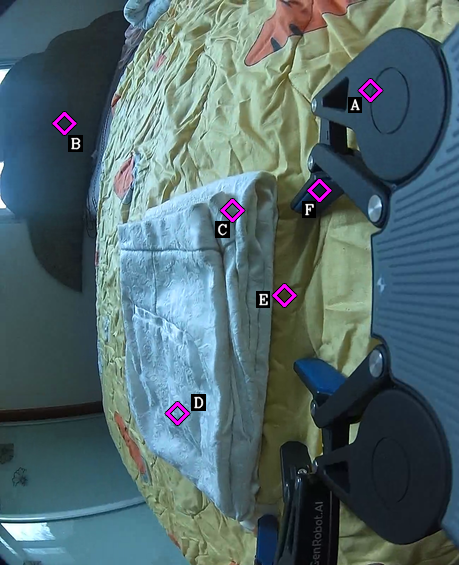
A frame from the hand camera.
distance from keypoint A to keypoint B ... 1695 mm.
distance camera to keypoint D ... 230 mm.
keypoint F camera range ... 108 mm.
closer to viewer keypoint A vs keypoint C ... Keypoint A.
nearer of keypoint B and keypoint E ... Keypoint E.
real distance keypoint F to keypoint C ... 73 mm.
